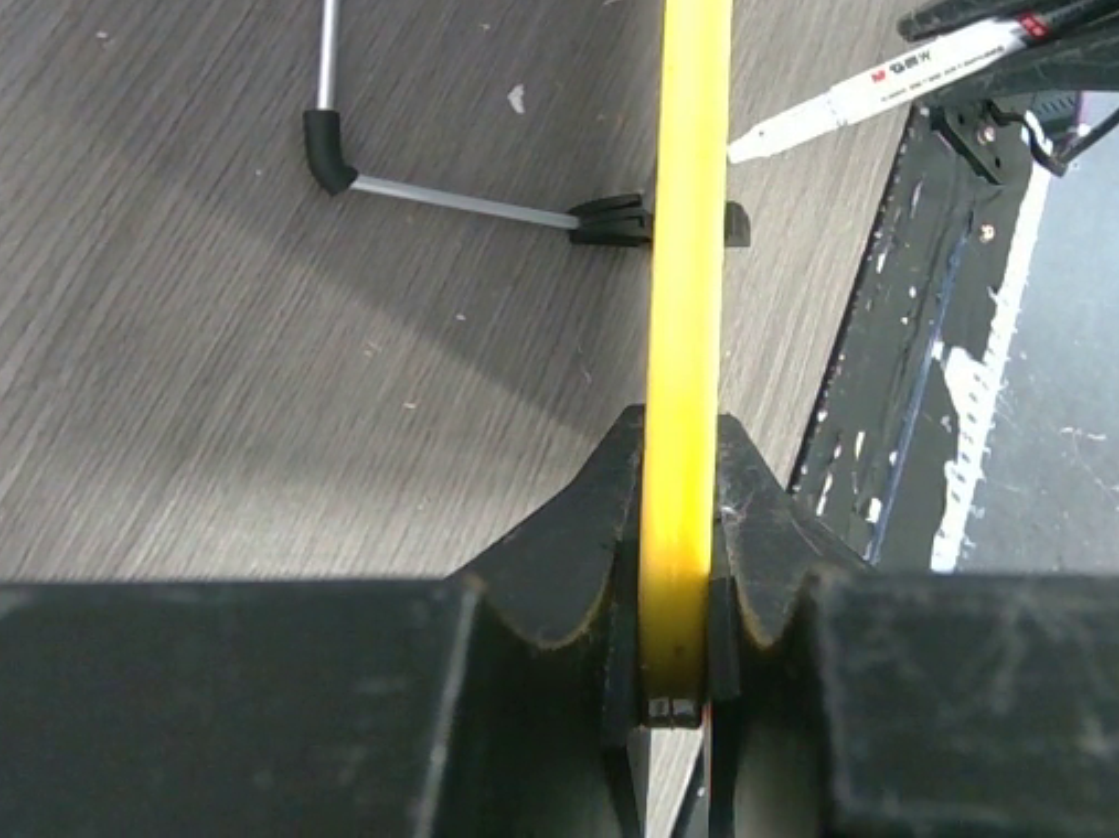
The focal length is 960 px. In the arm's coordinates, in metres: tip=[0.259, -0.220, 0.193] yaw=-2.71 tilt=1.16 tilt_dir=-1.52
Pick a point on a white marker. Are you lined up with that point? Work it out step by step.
White marker: pixel (967, 49)
Where the gripper would land if lowered vertically: (293, 442)
Error right in the picture ≈ 0.094 m
Error up in the picture ≈ 0.091 m
Picture right, in the arm's axes = (cos(yaw), sin(yaw)) = (cos(-2.71), sin(-2.71)) = (-0.908, -0.418)
Picture up, in the arm's axes = (-sin(yaw), cos(yaw)) = (0.418, -0.908)
Move = error right * picture right + error up * picture up = 0.094 * (-0.908, -0.418) + 0.091 * (0.418, -0.908) = (-0.047, -0.122) m
New position = tip + move = (0.259, -0.220) + (-0.047, -0.122) = (0.212, -0.342) m
Distance to move = sqrt((-0.047)^2 + (-0.122)^2) = 0.131 m
Lined up (within 0.02 m)? 0.131 >= 0.02, so no
